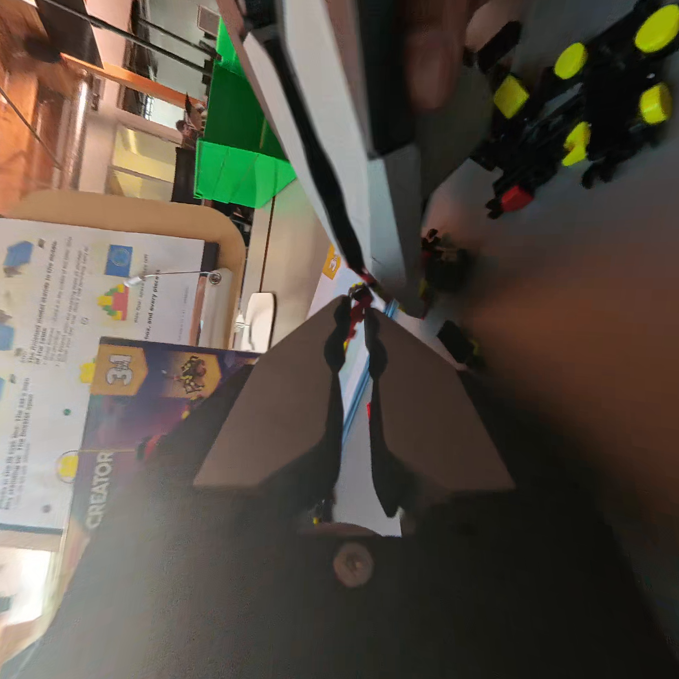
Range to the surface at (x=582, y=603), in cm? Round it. 5cm.
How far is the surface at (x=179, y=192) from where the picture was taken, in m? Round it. 2.49m.
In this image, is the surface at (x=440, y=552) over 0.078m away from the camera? No.
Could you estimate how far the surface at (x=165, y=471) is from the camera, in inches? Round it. 3in.
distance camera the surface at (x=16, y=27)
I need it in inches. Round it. 186in.
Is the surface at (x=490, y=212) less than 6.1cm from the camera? No.
